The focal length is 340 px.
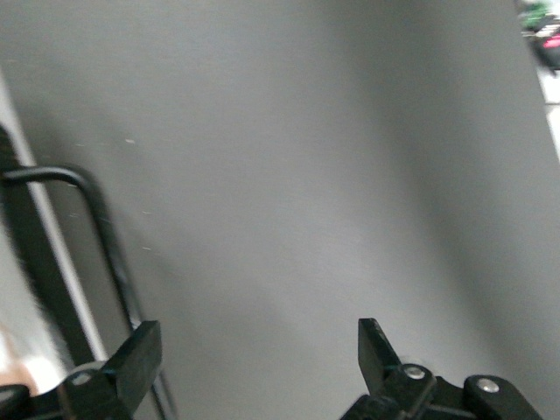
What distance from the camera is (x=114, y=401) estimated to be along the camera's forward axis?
8.8cm

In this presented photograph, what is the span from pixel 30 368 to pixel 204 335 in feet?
0.48

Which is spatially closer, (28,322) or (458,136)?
(28,322)

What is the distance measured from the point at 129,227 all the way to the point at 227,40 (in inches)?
7.28

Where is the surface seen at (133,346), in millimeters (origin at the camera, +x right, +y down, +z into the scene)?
(-56, 50, 126)

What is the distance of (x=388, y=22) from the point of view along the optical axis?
33.1 cm

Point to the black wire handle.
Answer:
[106, 237]

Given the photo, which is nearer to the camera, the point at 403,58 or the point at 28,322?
the point at 28,322

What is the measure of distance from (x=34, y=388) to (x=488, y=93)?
20.18 inches

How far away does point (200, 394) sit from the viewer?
1.186 ft

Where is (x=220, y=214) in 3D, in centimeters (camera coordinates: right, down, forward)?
(-6.0, 0.1, 32.4)

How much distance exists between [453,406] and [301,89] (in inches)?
11.15

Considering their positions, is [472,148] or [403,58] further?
[472,148]

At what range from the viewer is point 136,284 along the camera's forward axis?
0.32 meters

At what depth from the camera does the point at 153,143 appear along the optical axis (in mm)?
293

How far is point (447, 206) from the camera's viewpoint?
402 mm

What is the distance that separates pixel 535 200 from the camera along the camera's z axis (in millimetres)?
444

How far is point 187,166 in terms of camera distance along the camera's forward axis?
1.002 feet
